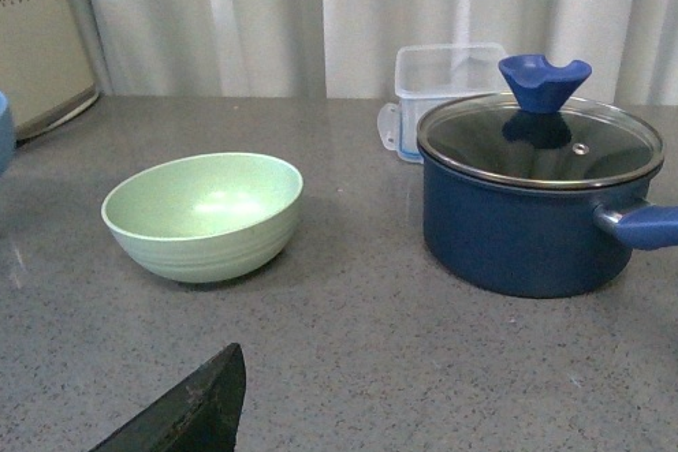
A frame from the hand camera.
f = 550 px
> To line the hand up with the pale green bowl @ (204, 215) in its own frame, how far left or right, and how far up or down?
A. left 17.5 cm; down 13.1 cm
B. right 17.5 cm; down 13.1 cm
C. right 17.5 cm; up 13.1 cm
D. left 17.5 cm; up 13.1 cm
A
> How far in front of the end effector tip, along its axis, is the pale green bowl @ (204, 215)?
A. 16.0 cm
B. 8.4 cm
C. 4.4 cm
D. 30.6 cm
D
